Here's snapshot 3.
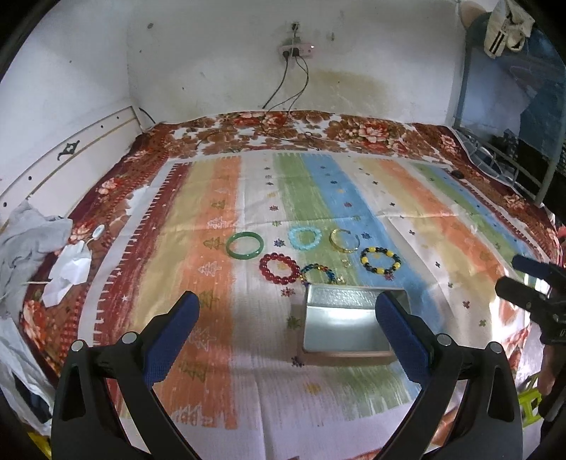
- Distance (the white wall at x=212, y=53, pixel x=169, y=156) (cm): 65.9
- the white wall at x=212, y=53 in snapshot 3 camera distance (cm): 82.3
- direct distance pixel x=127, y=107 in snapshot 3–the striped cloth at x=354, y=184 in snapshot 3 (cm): 127.7
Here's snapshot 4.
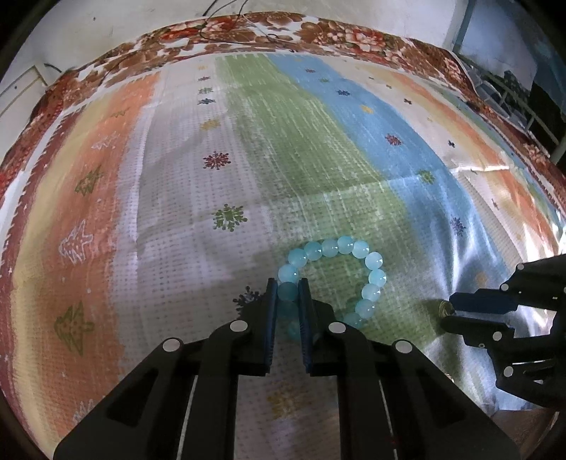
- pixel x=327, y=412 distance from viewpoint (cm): 8.6
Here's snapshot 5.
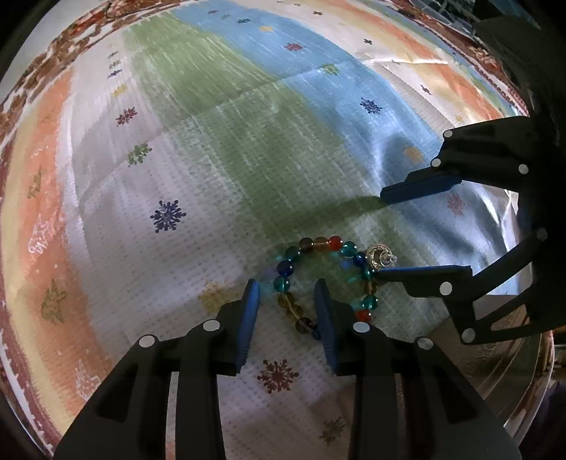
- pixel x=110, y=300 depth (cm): 9.9
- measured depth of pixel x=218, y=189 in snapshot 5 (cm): 12.8
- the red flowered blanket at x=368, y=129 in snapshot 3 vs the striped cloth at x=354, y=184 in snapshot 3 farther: red flowered blanket
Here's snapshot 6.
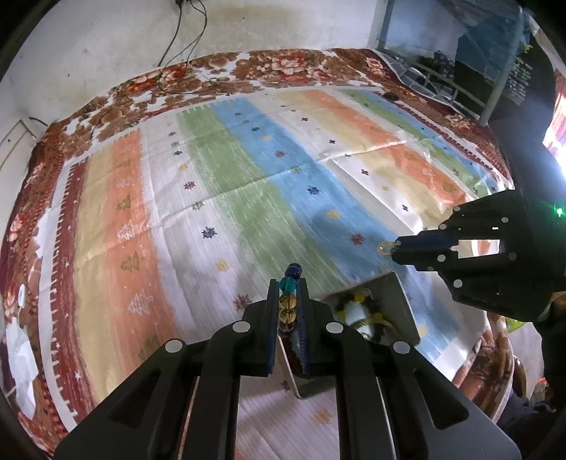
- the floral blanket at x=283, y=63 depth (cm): 76.7
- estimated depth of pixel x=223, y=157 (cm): 41.0
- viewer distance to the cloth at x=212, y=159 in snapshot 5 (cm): 13.3
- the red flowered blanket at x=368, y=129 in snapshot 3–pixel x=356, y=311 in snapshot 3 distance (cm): 101.0
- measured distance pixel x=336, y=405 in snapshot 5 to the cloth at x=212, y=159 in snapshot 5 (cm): 17.7
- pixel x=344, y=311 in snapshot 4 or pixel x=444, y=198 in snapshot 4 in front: pixel x=344, y=311 in snapshot 4
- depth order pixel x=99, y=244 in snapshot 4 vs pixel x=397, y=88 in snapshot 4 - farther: pixel x=397, y=88 in snapshot 4
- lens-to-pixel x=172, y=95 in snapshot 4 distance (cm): 23.1
